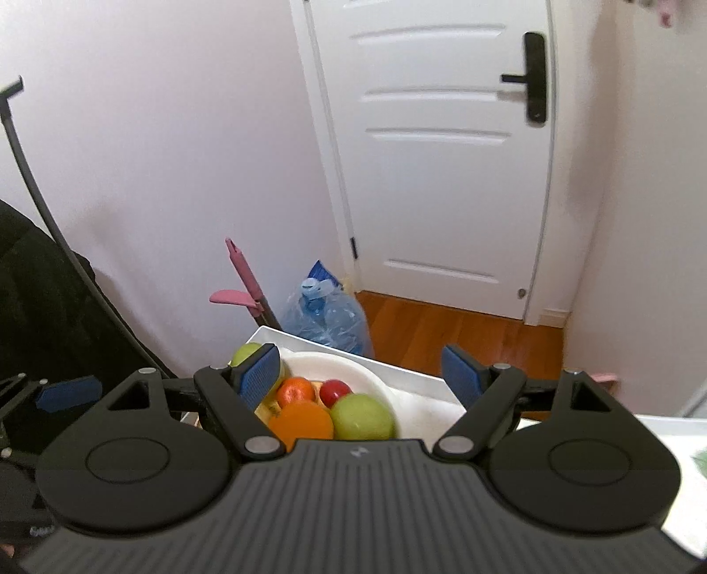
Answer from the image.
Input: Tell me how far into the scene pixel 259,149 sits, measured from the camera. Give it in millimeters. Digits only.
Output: 915
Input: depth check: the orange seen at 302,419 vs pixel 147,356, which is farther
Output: pixel 147,356
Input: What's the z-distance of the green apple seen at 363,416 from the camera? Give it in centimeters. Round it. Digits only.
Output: 25
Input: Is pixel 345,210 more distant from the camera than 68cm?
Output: Yep.
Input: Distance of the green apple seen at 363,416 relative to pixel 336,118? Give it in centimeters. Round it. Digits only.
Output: 108
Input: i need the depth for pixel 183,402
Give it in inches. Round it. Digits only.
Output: 3
